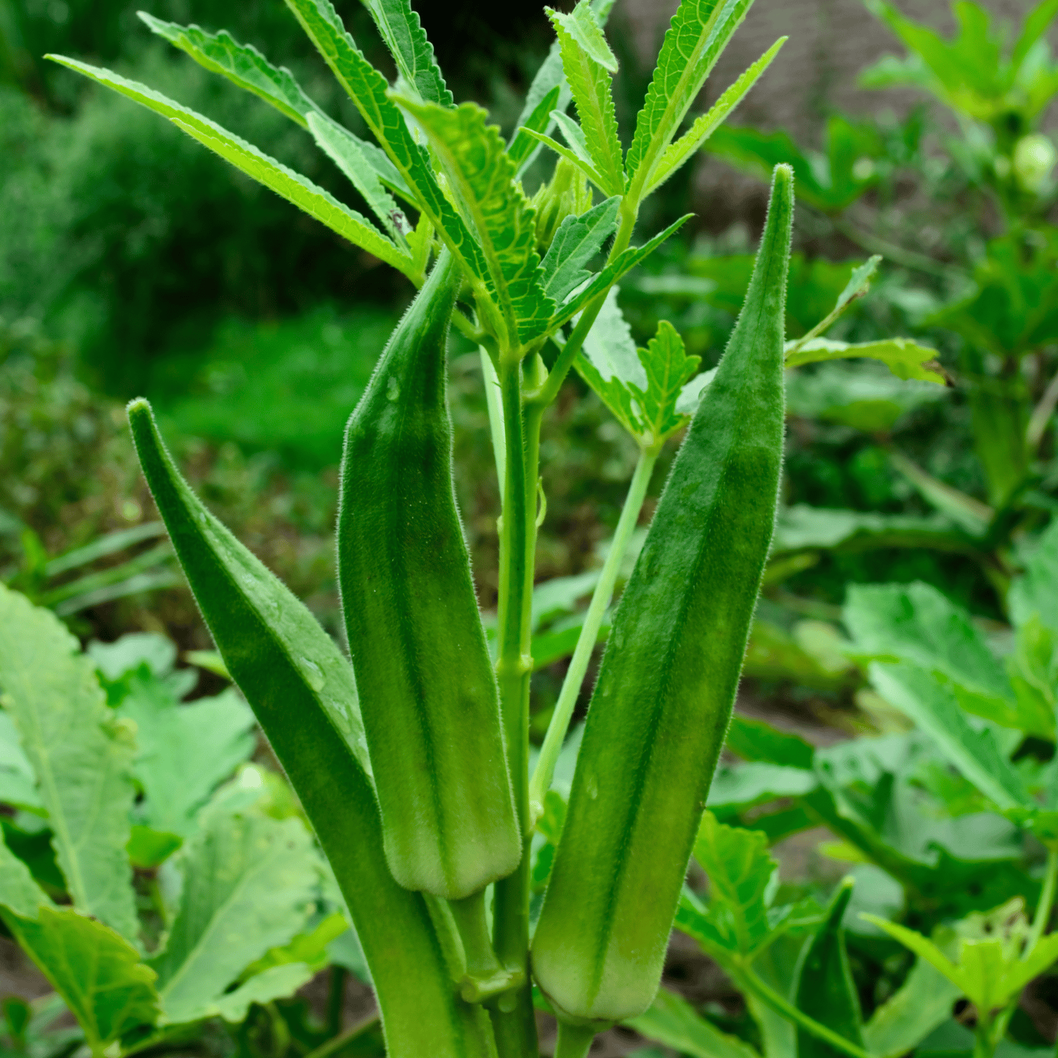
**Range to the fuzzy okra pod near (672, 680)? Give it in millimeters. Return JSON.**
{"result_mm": 256}

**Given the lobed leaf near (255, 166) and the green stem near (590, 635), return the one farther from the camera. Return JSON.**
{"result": "green stem"}

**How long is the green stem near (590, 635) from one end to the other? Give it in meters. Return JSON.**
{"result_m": 0.070}

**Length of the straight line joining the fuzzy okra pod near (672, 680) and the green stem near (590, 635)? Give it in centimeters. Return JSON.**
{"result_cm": 2.7}

